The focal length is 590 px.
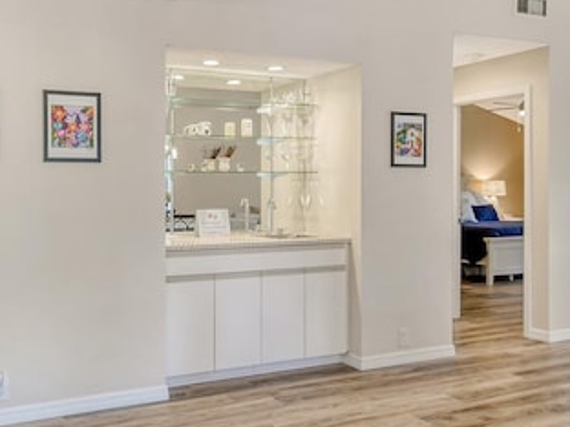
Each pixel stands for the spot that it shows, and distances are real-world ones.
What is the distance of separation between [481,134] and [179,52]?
9.26 m

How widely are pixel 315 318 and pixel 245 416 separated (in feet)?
3.58

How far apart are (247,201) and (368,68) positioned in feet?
4.38

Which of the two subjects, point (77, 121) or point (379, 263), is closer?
point (77, 121)

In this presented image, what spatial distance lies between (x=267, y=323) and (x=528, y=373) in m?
1.91

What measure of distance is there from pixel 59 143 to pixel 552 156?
165 inches

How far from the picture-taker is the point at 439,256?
4760 millimetres

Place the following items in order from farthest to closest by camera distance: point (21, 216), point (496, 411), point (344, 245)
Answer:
point (344, 245) > point (496, 411) > point (21, 216)

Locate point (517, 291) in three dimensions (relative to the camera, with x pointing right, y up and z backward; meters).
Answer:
(2.88, -0.98, -8.12)

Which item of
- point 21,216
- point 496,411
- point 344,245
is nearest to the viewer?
point 21,216

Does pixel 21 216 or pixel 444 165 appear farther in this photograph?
pixel 444 165

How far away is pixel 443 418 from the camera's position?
3556mm

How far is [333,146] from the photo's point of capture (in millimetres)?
4596

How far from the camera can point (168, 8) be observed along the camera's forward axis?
11.8 ft

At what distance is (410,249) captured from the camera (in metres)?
4.62

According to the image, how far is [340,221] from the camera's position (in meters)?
4.55

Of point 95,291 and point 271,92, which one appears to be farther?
point 271,92

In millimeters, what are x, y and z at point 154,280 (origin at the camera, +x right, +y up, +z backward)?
(-818, -415, -3594)

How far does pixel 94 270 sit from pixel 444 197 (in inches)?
107

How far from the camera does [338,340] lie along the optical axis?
4425 millimetres

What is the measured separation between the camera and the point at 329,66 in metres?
4.39

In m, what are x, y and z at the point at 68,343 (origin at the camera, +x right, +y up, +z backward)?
(-1.27, -0.77, -3.31)

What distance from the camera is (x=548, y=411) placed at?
380cm
